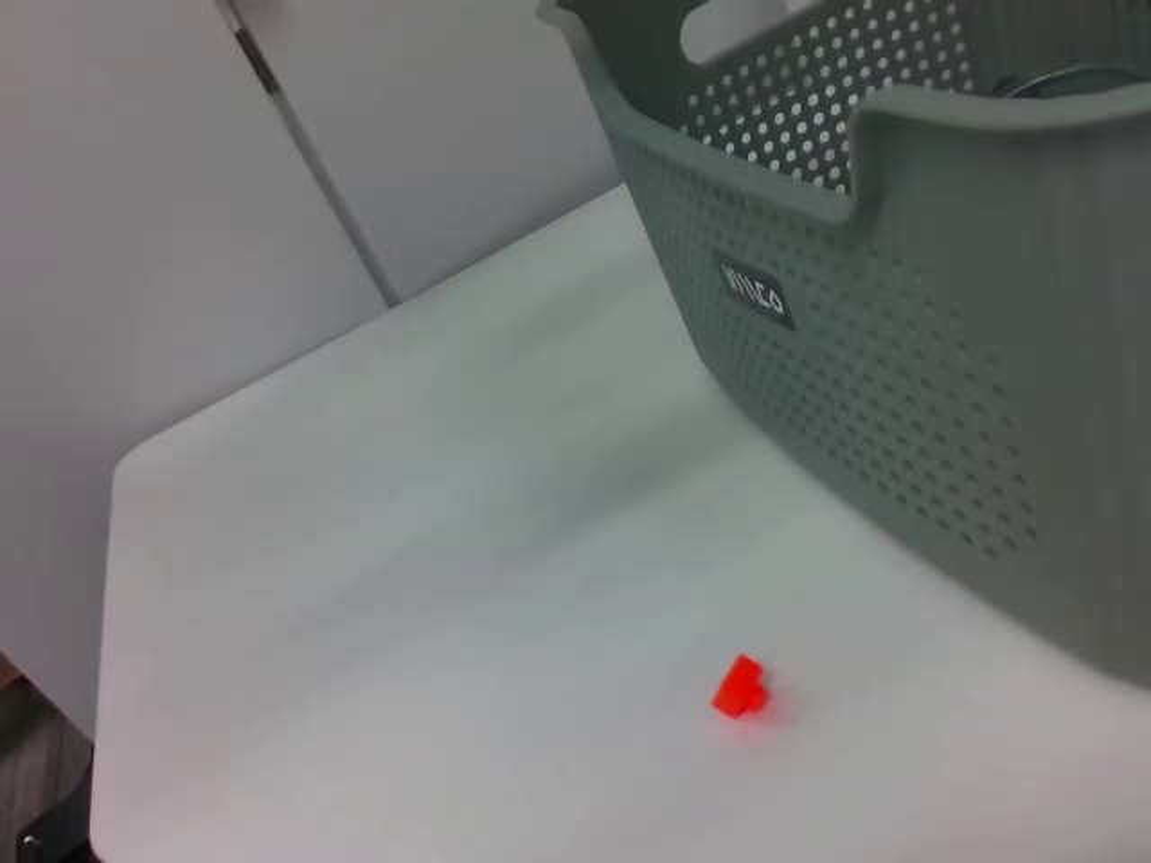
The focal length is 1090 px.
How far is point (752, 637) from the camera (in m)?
0.404
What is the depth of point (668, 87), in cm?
52.6
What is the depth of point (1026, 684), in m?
0.344
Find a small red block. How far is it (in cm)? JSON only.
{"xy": [741, 693], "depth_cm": 37.1}
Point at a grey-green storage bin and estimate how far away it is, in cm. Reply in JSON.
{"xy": [909, 268], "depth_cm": 28.6}
